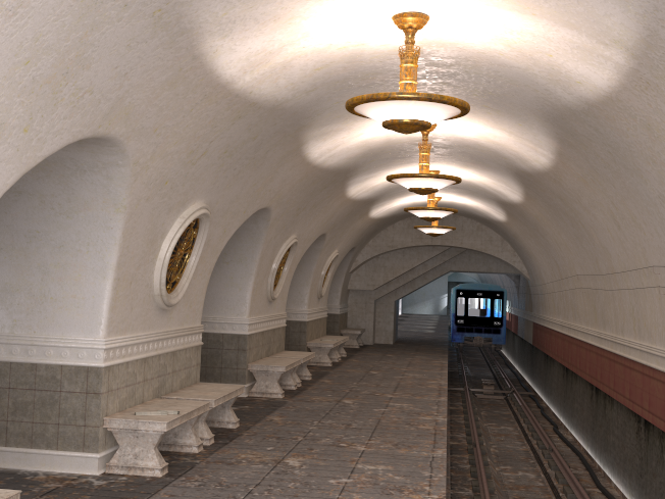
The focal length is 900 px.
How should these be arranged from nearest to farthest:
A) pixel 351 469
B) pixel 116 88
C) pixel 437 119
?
pixel 116 88, pixel 437 119, pixel 351 469

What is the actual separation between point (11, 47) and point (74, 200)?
3109 mm

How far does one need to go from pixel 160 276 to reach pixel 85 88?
12.0ft

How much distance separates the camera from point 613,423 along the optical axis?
1409 centimetres

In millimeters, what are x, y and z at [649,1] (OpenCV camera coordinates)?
(1920, -1504, 5495)

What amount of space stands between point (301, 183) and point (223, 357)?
310 cm

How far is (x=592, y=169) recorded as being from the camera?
10.5 m

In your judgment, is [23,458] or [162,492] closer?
[162,492]

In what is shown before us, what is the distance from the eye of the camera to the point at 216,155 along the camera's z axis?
920cm

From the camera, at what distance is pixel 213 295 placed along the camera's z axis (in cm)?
1427

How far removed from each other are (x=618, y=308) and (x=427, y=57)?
6164 millimetres

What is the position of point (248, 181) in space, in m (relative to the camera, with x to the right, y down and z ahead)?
(-1.02, -0.83, 10.91)

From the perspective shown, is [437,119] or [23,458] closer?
[437,119]

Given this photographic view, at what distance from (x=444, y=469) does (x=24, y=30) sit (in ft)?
20.1

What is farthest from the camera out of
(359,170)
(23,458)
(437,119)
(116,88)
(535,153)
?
(359,170)

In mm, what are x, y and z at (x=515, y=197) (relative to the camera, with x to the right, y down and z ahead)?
(3428, -976, 16989)

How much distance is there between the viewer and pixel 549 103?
911cm

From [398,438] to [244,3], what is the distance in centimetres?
626

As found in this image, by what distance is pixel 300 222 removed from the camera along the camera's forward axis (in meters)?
15.6

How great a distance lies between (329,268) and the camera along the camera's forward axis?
22214 millimetres

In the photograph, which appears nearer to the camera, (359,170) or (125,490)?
(125,490)

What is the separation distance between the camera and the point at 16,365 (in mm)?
8336

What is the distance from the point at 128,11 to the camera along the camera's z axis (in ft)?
18.1
